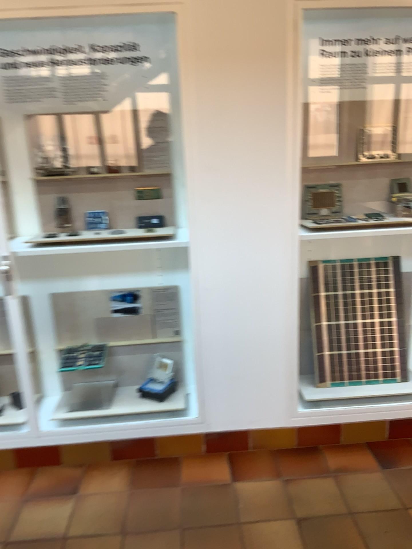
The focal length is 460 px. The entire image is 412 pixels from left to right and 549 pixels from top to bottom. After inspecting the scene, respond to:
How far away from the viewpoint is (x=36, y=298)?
8.44 ft

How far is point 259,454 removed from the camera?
240 centimetres

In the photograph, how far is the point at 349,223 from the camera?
243cm

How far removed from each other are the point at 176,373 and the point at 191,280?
0.76 m

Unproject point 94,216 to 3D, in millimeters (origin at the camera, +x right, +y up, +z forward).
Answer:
(-583, 273, 2428)

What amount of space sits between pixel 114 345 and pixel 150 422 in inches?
19.5

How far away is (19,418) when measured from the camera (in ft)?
7.82

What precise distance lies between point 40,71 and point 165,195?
857 millimetres

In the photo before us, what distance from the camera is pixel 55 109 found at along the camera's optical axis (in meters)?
2.32

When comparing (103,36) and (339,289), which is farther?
(339,289)

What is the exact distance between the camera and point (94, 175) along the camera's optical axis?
2.38 m

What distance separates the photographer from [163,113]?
7.64 ft

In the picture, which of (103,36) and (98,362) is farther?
(98,362)

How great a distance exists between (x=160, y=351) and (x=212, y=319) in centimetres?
55

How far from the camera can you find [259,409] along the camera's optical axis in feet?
7.93

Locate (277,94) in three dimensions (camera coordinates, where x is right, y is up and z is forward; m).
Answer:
(0.31, 0.76, 2.00)

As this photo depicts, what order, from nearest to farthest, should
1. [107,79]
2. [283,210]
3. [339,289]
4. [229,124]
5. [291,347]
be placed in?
[229,124]
[283,210]
[107,79]
[291,347]
[339,289]

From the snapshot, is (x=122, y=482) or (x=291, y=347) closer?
(x=122, y=482)

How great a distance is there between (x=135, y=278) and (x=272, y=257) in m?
0.81

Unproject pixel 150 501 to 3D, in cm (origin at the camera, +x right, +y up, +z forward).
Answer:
(-25, -107, 212)

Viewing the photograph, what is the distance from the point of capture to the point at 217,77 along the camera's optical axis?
1981mm

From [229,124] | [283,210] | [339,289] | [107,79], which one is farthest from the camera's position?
[339,289]

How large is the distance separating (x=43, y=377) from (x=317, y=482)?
160cm
